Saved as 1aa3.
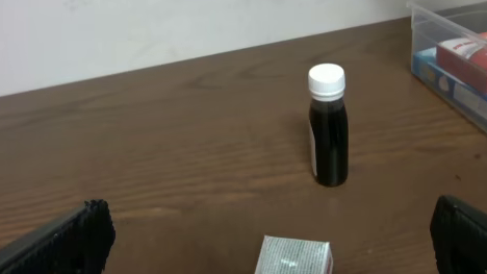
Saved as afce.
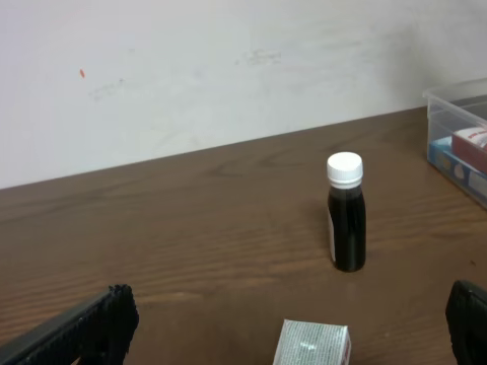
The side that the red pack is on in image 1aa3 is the right.
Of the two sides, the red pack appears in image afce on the right.
